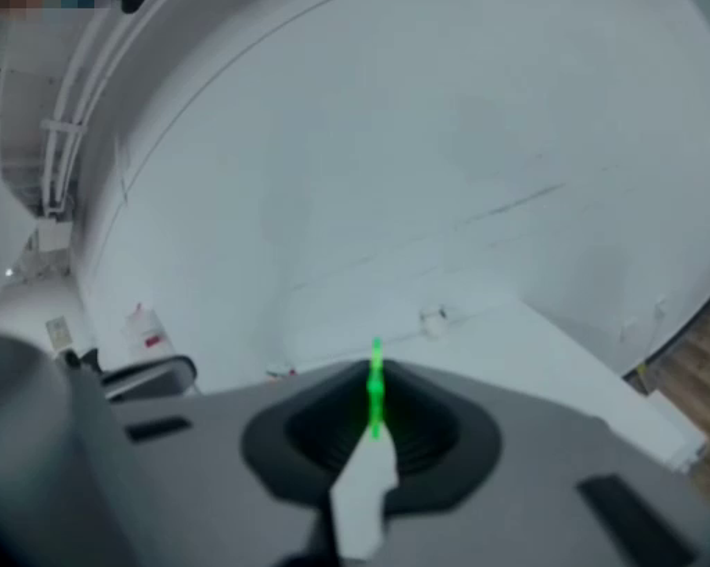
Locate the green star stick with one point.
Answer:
(376, 387)

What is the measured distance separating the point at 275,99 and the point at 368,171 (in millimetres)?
470

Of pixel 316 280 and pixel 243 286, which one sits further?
pixel 243 286

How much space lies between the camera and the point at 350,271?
27.11 inches

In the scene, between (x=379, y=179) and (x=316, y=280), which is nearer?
(x=379, y=179)

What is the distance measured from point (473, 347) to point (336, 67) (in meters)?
0.975

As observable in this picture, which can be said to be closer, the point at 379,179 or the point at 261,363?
the point at 379,179

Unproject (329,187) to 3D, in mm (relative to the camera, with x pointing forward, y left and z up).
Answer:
(625, 86, 304)

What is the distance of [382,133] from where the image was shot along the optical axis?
0.532m

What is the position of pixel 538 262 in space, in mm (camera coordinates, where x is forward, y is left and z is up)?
(511, -572, 50)

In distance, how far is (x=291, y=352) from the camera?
87.1 cm

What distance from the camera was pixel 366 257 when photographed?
659mm

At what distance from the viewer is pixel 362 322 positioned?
732 millimetres

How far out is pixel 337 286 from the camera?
718 millimetres

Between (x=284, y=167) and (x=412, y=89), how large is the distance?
1.614ft

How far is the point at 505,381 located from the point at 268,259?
80.8 centimetres

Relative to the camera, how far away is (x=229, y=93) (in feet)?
1.988

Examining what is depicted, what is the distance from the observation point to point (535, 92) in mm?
344
